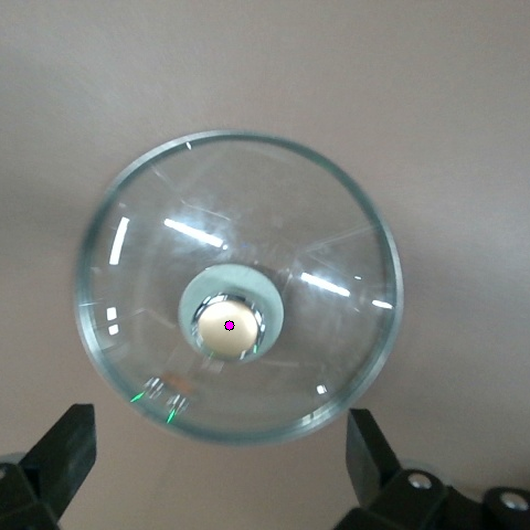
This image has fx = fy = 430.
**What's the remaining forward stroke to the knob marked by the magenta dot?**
about 10 cm

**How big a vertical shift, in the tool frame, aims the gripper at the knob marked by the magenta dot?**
up: 2 cm

